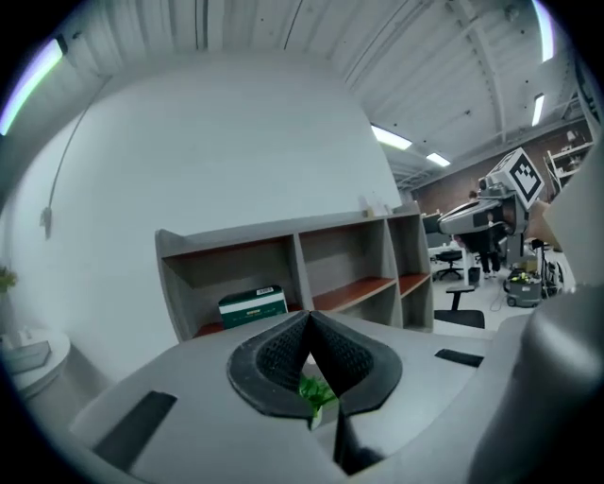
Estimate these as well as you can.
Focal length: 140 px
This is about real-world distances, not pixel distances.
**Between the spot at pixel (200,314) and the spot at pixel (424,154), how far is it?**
~4796 millimetres

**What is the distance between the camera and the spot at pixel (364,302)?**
The camera is 506 millimetres from the spot at pixel (364,302).

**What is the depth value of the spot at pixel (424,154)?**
Estimated at 2685 millimetres.

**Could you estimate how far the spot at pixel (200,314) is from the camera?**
Maybe 337 millimetres.

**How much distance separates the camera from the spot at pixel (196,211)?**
384 millimetres or so.

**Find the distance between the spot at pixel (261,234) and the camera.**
It's about 312 millimetres away.

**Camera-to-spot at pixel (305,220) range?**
Depth: 487 millimetres.

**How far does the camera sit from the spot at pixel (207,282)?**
Estimated at 366 millimetres.

